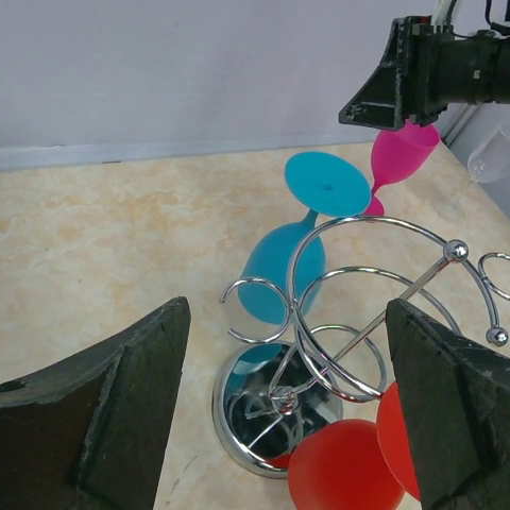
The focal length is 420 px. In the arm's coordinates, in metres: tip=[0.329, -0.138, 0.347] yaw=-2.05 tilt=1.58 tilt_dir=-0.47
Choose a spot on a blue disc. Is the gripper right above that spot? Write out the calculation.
Blue disc: at (324, 181)
Going straight down, the gripper lands at: (195, 492)
Error right in the picture: about 0.053 m
Error up in the picture: about 0.189 m
Picture right, in the arm's axes = (cos(yaw), sin(yaw)) = (cos(-2.05), sin(-2.05)) = (-0.461, -0.887)
Picture up, in the arm's axes = (-sin(yaw), cos(yaw)) = (0.887, -0.461)
Move = error right * picture right + error up * picture up = 0.053 * (-0.461, -0.887) + 0.189 * (0.887, -0.461) = (0.143, -0.134) m
Goal = tip + move = (0.329, -0.138) + (0.143, -0.134) = (0.472, -0.272) m
Length of the move = sqrt(0.143^2 + (-0.134)^2) = 0.196 m
Lined up (within 0.02 m)? 0.196 >= 0.02, so no
